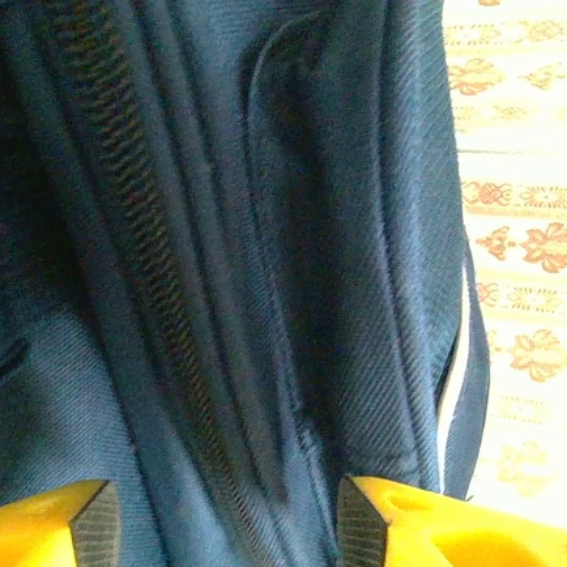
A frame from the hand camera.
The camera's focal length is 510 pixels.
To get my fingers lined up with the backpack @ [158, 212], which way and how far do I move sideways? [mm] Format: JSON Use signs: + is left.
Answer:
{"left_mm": 12}
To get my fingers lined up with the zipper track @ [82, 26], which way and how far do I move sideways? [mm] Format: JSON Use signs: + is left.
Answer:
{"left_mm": 21}
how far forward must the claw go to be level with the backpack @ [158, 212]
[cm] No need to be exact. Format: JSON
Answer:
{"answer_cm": 1}
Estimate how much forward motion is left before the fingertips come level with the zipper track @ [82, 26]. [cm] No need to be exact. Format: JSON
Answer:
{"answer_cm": 1}
